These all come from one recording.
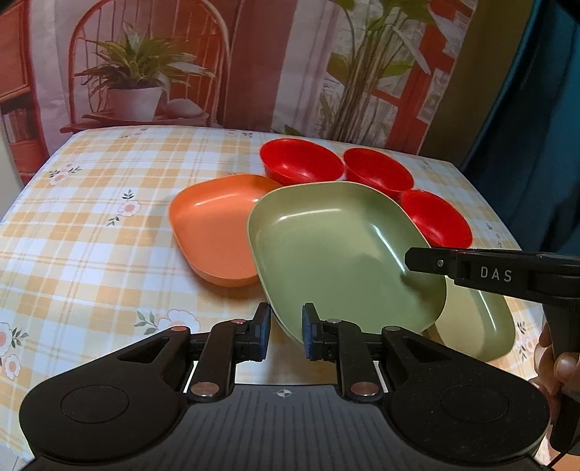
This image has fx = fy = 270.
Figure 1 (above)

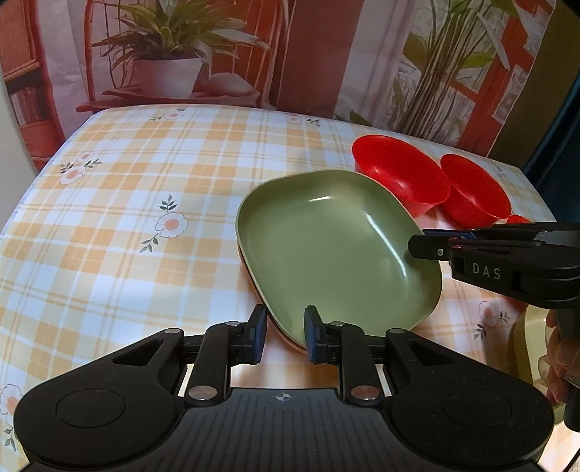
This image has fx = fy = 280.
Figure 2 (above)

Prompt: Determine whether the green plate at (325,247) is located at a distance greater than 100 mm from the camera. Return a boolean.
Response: True

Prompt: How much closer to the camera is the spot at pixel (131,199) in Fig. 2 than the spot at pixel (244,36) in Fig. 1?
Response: 172 mm

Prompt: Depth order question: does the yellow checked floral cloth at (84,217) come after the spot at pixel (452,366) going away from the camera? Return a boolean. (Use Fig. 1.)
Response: True

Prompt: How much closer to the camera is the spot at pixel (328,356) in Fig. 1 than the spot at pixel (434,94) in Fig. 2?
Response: 345 mm

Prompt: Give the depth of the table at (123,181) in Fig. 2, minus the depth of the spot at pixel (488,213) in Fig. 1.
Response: -210 mm

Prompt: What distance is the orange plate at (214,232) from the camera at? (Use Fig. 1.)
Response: 299 mm

